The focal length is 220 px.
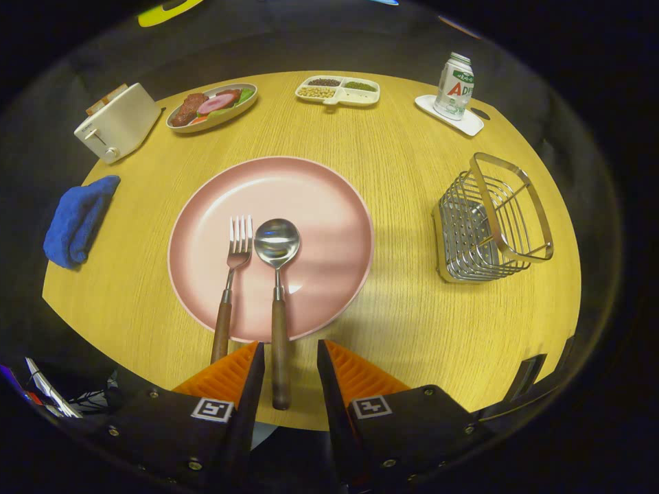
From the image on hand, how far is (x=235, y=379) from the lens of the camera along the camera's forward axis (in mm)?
85

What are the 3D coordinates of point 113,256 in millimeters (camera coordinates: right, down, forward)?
(-342, 18, 226)

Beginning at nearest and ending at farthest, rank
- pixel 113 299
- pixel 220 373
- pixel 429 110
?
pixel 220 373 < pixel 113 299 < pixel 429 110

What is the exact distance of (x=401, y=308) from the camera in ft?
0.699

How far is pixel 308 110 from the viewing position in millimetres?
303

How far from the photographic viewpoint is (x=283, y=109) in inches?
12.06

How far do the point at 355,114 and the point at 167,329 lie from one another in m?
0.454

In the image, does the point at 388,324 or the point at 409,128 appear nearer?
the point at 388,324

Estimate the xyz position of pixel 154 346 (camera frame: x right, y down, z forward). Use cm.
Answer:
(-21.9, 15.1, 19.0)

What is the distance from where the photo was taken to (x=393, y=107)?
310 mm

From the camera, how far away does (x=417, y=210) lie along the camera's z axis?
245 mm

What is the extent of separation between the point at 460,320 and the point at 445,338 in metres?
0.029

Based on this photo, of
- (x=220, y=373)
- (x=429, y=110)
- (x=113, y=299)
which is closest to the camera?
(x=220, y=373)

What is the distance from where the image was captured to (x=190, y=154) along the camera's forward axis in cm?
27.9

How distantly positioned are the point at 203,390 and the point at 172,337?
7.37 inches

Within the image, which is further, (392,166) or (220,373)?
(392,166)

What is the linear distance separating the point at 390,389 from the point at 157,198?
0.376m

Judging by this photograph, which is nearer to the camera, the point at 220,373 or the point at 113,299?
the point at 220,373

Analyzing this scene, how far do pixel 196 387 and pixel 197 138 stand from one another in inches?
16.10

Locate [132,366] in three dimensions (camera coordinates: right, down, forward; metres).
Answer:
(-0.281, 0.211, 0.175)

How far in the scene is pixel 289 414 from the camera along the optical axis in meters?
0.170

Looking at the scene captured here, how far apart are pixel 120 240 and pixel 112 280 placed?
0.079 meters

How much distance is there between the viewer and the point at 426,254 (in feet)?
0.753
